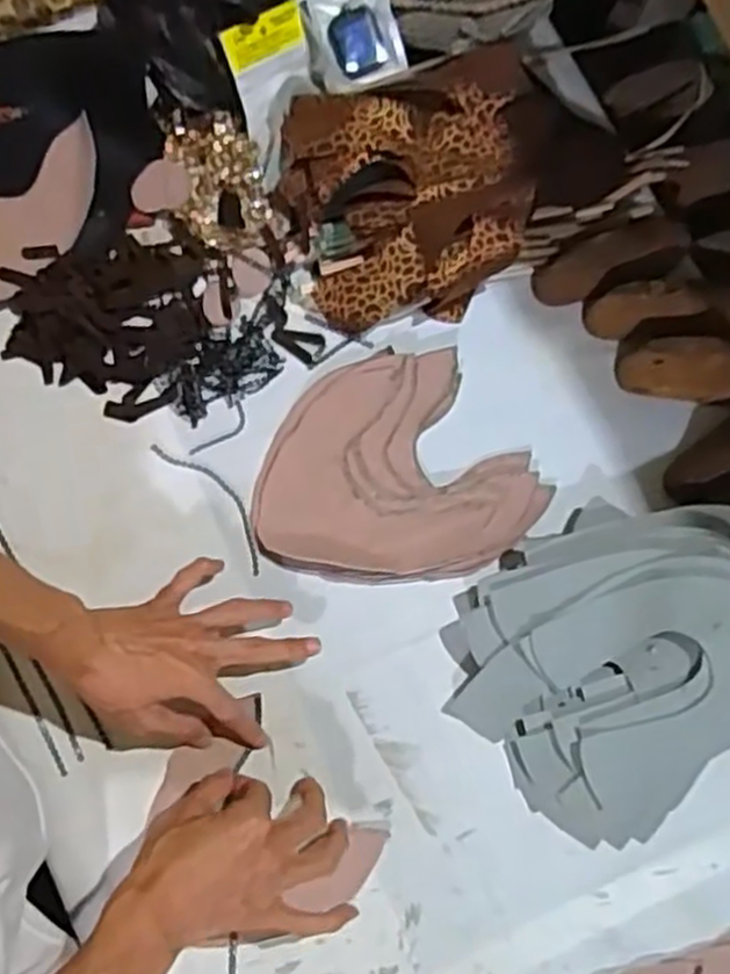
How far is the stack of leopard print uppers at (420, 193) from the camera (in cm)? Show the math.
Edge pixels: (449, 59), (447, 317)
Physical size ~ 20.8 cm
Size in pixels = sqrt((449 - 447)**2 + (317 - 59)**2) = 258 px
Focal length ~ 870 px
Depth = focal length * physical size / size in pixels = 870 * 20.8 / 258 = 70.1 cm
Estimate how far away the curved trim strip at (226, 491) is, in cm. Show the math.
Edge pixels: (154, 444), (259, 572)
Physical size ~ 13.0 cm
Size in pixels = sqrt((259 - 154)**2 + (572 - 444)**2) = 166 px
Depth = focal length * physical size / size in pixels = 870 * 13.0 / 166 = 68.1 cm
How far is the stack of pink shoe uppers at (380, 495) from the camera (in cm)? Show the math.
Edge pixels: (251, 493), (552, 493)
Physical size ~ 23.9 cm
Size in pixels = 552 - 251 = 301 px
Depth = focal length * physical size / size in pixels = 870 * 23.9 / 301 = 69.1 cm
